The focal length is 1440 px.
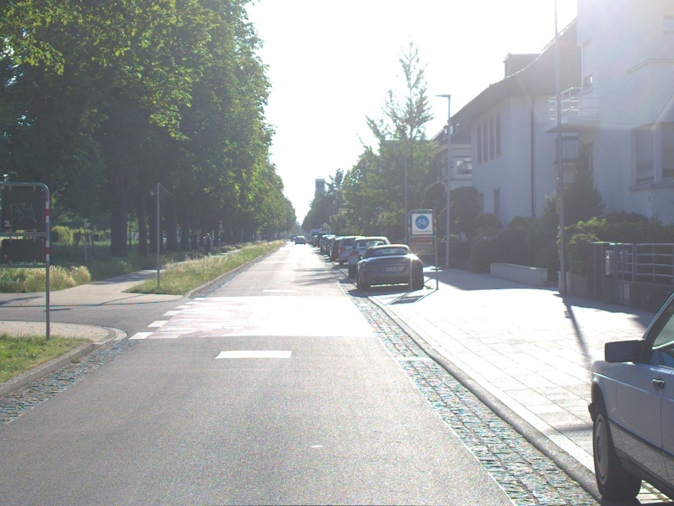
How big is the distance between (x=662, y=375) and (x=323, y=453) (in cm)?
356

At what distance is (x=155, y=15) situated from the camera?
19.4 metres

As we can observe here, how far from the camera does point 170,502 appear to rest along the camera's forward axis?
27.2 feet

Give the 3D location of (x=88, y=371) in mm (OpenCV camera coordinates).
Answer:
(-2927, 1387, 16983)

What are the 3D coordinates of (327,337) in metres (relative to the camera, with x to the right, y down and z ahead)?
(-0.15, 1.28, 22.04)

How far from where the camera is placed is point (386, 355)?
62.7ft

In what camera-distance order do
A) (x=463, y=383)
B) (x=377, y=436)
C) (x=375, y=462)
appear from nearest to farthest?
(x=375, y=462) → (x=377, y=436) → (x=463, y=383)

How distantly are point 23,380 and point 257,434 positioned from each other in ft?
16.5

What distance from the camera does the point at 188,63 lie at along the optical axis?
47.7 m

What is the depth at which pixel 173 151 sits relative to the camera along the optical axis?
67.0 metres

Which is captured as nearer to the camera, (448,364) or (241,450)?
(241,450)

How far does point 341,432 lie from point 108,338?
10.8 metres

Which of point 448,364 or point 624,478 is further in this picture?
point 448,364

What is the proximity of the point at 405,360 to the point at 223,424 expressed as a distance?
6.81m

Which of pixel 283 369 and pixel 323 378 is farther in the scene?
pixel 283 369

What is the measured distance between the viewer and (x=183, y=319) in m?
26.3

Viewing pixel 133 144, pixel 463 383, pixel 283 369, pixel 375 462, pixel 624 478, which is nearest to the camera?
pixel 624 478

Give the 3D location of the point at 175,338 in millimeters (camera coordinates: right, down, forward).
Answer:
(-2482, 1299, 22148)

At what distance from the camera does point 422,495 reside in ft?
28.4

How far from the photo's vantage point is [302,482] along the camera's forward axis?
901 cm

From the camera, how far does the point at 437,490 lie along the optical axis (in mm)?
8886

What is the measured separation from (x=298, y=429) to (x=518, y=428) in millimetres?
1850

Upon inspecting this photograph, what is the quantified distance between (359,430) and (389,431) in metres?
0.29
